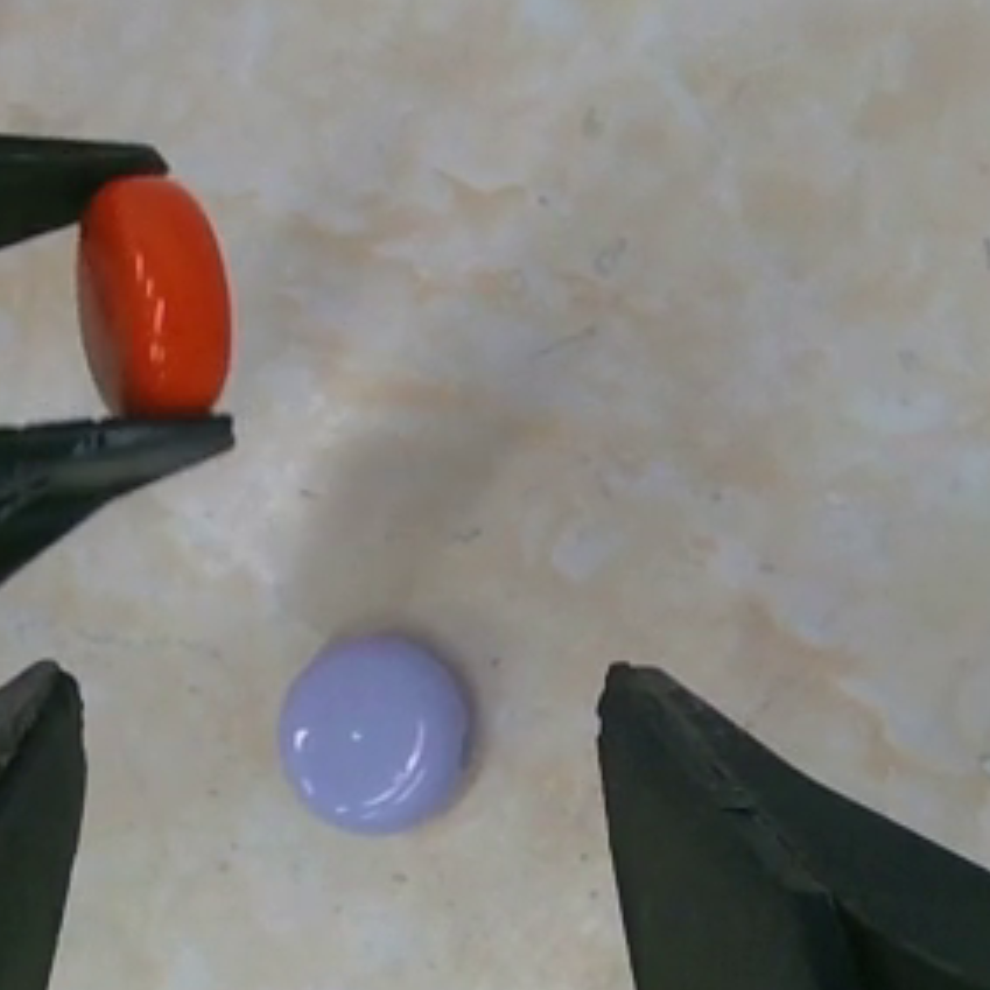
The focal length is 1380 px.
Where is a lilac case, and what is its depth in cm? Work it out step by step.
Pixel: (379, 732)
Edges: (376, 634), (376, 834)
Apparent span = 834 - 634 = 200 px
Real span ≈ 4.9 cm
Depth = focal length × real span / apparent span = 1380 × 4.9 / 200 = 33.8 cm
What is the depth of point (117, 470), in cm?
23.9
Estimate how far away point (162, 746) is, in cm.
38.3
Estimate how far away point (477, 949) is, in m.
0.341
